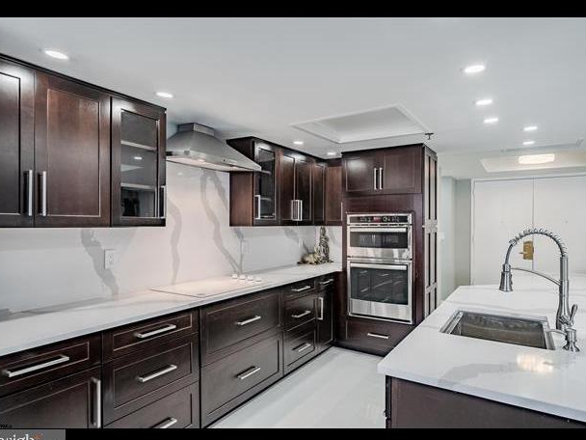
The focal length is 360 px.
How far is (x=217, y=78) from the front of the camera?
198cm

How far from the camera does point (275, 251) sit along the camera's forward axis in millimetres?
4181

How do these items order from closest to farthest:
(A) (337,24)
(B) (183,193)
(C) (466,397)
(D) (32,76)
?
1. (C) (466,397)
2. (A) (337,24)
3. (D) (32,76)
4. (B) (183,193)

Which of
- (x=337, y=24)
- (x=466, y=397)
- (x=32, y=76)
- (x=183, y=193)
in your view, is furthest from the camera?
(x=183, y=193)

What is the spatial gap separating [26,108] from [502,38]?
2.20m

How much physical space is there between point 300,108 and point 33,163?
1570 millimetres

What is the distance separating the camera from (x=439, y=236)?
4.55 m

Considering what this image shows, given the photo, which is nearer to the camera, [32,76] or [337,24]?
[337,24]

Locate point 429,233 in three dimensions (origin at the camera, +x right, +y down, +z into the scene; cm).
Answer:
(149, 14, 390)

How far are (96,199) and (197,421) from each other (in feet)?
4.99

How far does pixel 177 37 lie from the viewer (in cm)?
151

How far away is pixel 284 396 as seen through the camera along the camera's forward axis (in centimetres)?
290

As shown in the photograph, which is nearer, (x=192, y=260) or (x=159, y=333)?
(x=159, y=333)

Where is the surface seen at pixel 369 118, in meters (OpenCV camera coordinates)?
(0.65, -0.87, 3.06)

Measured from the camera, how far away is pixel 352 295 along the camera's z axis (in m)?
4.02

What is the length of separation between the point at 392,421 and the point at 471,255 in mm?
5808

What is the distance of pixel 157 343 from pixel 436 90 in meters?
2.19

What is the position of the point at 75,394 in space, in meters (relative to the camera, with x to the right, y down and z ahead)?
(-1.03, 0.83, 1.72)

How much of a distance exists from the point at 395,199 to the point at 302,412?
2.22m

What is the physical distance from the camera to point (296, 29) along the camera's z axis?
4.70 feet

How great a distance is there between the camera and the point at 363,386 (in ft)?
10.1

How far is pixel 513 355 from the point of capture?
1.39 metres

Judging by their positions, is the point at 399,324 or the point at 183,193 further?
the point at 399,324
